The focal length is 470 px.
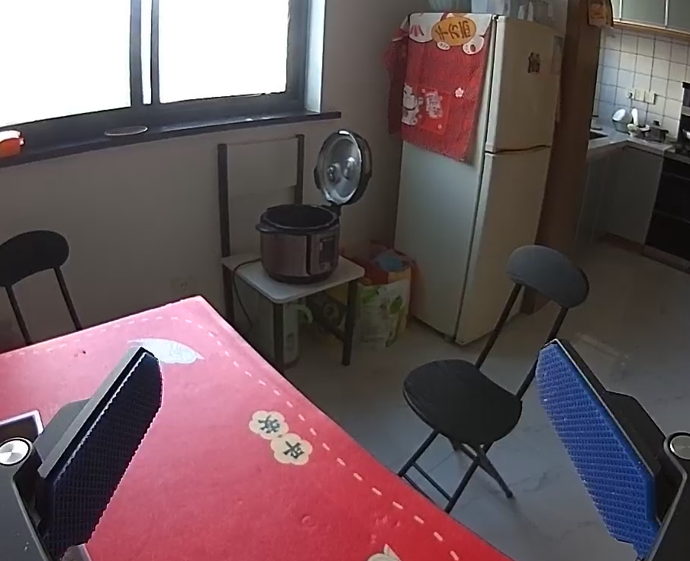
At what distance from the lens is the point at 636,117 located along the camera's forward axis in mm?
3064

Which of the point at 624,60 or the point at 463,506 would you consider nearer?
the point at 463,506

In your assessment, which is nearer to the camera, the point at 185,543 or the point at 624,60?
the point at 185,543

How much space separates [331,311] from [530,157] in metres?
1.02

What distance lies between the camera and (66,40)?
1178 mm

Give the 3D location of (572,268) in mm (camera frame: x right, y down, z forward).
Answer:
(551, -18, 1055)

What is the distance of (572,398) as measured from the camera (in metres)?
0.10

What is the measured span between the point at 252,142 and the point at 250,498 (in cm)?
139.3

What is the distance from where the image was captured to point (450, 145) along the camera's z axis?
1.73 m

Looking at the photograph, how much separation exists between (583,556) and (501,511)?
0.30 metres

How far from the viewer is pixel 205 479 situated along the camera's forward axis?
53.2 centimetres

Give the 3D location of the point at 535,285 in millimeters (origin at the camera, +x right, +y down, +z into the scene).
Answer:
(486, 20, 1140)

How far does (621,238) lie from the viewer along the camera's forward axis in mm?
3124

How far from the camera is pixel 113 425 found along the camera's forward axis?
0.311 ft

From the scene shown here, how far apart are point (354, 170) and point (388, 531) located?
132.8cm

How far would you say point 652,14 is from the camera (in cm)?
249.3

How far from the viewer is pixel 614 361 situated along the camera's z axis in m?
1.93

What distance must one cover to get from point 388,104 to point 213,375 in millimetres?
1654

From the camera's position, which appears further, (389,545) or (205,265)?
(205,265)

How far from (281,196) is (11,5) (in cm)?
125.2

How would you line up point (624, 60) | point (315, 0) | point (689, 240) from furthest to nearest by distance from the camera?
point (624, 60) > point (689, 240) > point (315, 0)

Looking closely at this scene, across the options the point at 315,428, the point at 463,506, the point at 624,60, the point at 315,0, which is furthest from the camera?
the point at 624,60

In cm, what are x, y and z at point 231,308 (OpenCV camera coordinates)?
(-45.3, 11.8, 185.8)
